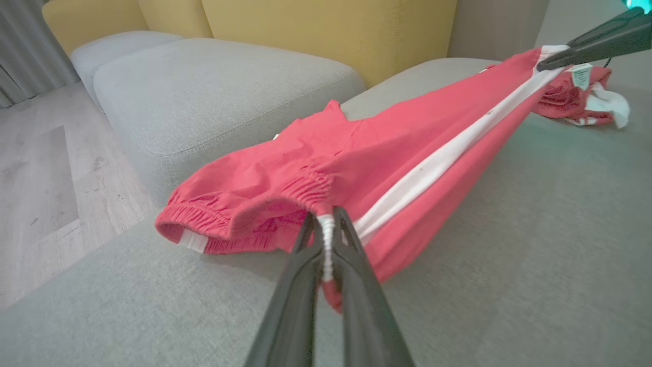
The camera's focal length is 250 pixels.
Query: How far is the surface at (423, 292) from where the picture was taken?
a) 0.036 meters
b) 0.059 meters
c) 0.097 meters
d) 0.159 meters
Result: d
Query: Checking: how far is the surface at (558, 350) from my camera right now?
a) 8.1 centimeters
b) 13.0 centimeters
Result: b
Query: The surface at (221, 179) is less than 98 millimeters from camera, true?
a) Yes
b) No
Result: b
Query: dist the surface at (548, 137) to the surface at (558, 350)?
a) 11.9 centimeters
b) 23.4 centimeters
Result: b
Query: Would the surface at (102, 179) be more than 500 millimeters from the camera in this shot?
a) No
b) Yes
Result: b
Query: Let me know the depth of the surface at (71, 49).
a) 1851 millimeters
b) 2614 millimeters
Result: a
